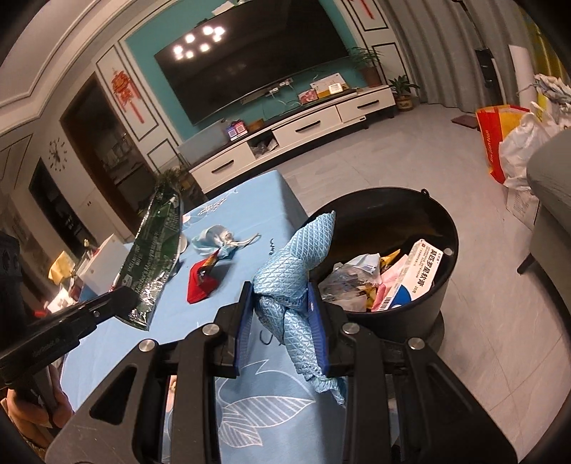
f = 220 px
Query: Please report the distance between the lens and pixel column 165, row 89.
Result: Approx. 64 in
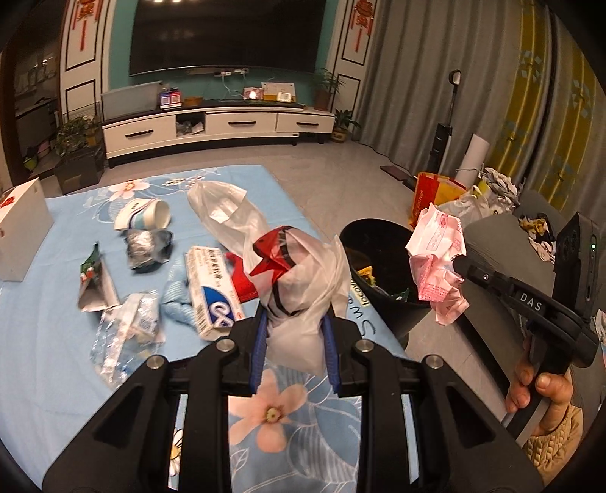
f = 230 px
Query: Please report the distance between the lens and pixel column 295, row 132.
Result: Approx. 77 in
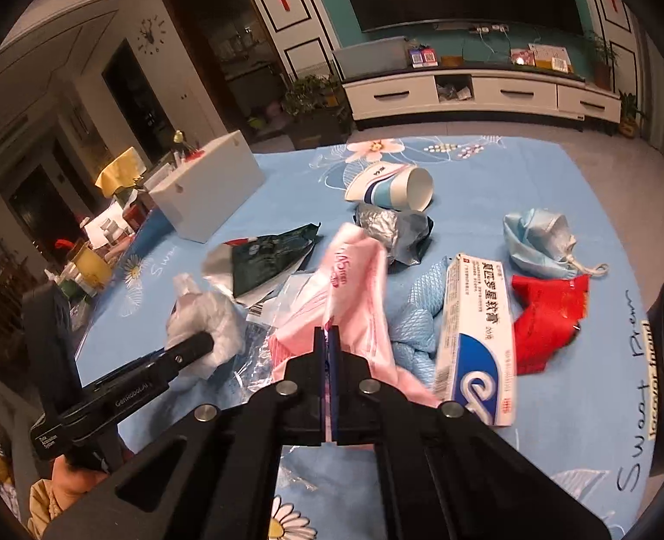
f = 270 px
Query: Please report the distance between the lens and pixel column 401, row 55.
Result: Approx. 48 in
